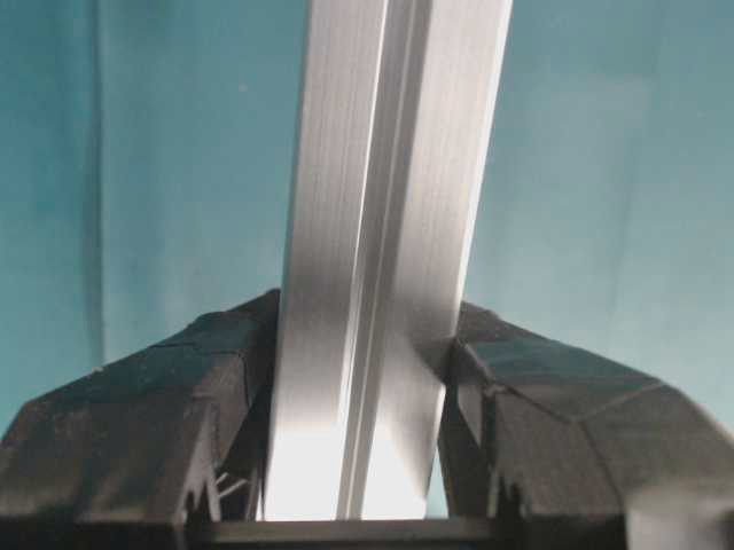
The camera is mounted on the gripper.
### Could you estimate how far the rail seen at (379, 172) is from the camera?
around 11.7 cm

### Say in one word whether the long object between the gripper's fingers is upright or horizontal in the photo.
upright

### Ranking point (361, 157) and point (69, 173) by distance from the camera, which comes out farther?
point (69, 173)

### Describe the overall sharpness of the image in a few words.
soft and slightly blurry

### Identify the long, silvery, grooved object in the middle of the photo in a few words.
a metal bar or rail

